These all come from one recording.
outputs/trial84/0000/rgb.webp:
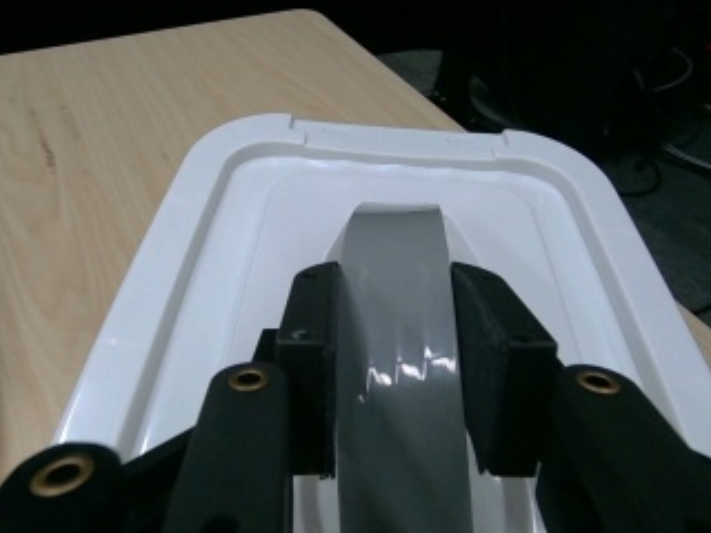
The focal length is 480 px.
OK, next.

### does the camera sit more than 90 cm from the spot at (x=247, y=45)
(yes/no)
no

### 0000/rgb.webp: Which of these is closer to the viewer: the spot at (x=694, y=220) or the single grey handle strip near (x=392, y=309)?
the single grey handle strip near (x=392, y=309)

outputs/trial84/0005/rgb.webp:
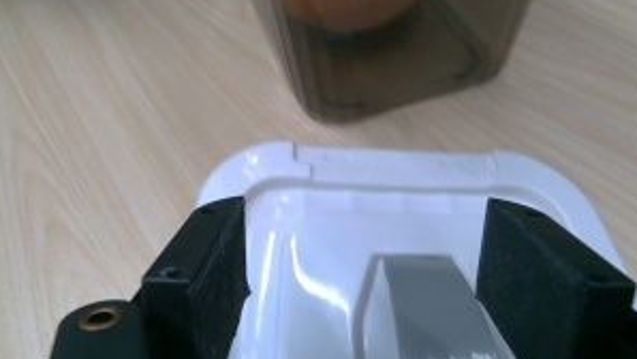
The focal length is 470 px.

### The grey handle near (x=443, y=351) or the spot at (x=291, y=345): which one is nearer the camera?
the grey handle near (x=443, y=351)

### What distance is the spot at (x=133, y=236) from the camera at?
about 22.5 cm

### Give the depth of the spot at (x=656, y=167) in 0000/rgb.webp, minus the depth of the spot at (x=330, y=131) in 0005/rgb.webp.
143.4 cm

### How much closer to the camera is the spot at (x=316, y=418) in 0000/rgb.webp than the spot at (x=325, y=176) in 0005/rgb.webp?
12.4 cm

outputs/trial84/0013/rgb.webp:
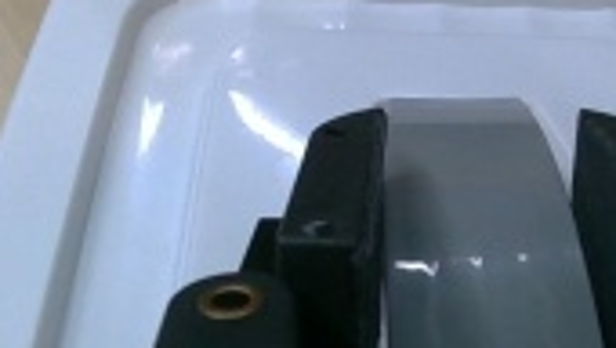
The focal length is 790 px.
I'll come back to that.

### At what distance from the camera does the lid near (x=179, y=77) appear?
about 16.0 cm

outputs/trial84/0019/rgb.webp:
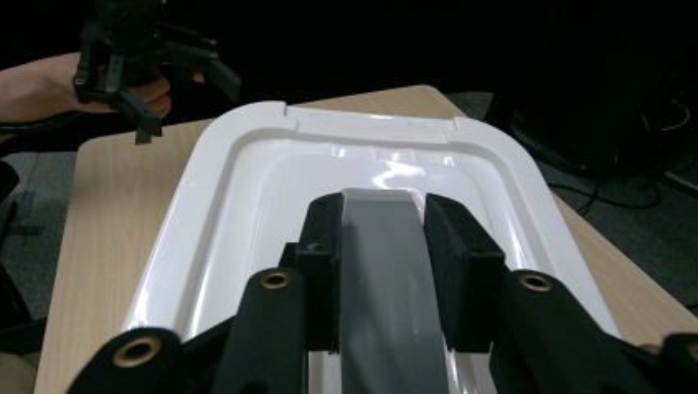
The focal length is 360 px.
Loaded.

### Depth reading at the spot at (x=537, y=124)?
about 163.2 cm

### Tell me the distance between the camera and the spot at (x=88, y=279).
about 36.2 cm

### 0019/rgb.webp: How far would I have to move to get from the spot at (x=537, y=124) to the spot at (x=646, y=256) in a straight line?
about 67.8 cm

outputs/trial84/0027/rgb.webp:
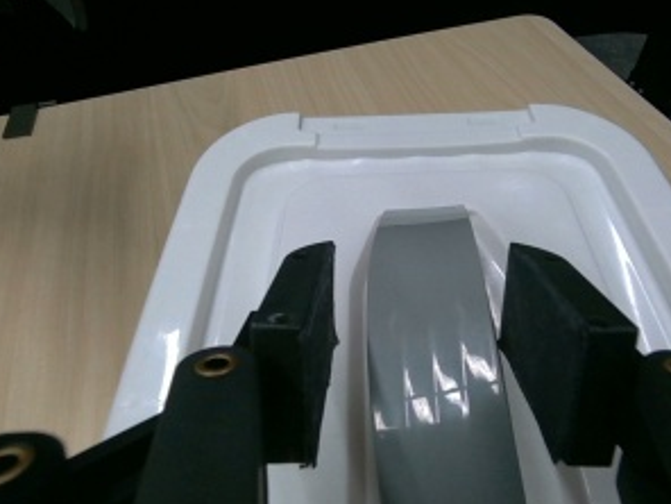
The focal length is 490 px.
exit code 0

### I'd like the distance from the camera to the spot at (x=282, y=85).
about 45.0 cm

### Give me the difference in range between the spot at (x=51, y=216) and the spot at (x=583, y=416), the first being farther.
about 29.3 cm

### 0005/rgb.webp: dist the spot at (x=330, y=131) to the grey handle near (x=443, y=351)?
about 15.4 cm

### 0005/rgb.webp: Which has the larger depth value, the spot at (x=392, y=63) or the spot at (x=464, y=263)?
the spot at (x=392, y=63)

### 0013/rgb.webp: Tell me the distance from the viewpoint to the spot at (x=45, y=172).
about 14.1 cm

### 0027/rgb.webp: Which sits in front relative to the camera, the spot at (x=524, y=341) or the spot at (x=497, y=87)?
the spot at (x=524, y=341)

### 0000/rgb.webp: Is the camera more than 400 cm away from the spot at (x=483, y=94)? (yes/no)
no

